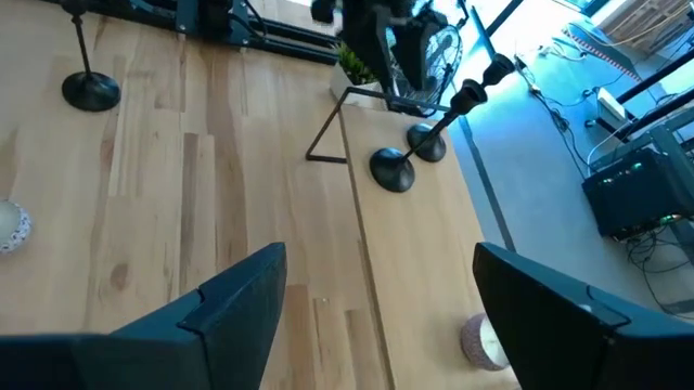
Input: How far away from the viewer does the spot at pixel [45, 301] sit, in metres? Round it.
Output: The spot at pixel [45, 301] lies at roughly 0.38 metres from the camera.
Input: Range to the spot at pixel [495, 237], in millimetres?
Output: Looking through the camera, the spot at pixel [495, 237] is about 2021 millimetres away.
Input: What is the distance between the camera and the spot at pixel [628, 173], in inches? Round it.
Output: Looking through the camera, the spot at pixel [628, 173] is about 96 inches away.
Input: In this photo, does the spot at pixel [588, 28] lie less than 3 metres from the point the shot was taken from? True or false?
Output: false
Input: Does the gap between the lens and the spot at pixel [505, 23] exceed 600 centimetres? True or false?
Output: false
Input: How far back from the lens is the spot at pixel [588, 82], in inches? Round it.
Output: The depth of the spot at pixel [588, 82] is 140 inches.
